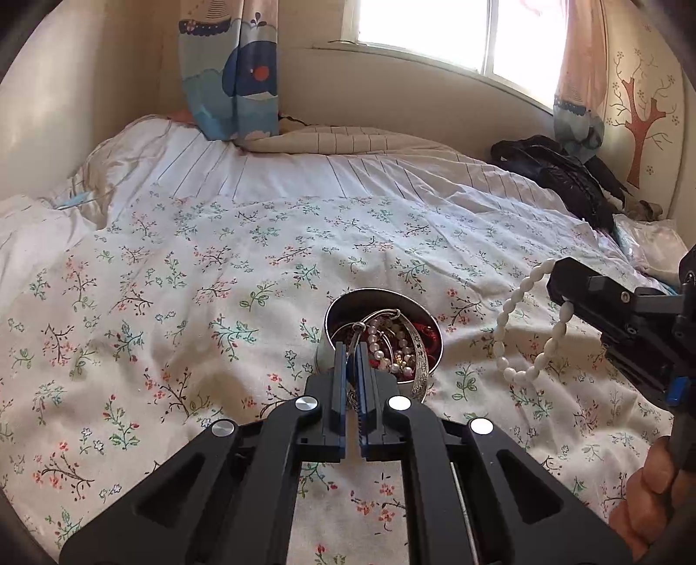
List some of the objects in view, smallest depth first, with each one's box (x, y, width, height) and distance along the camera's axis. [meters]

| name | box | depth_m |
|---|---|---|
| silver bangle | [331, 309, 97, 93] | 0.184 |
| round metal bowl | [315, 288, 128, 106] | 0.238 |

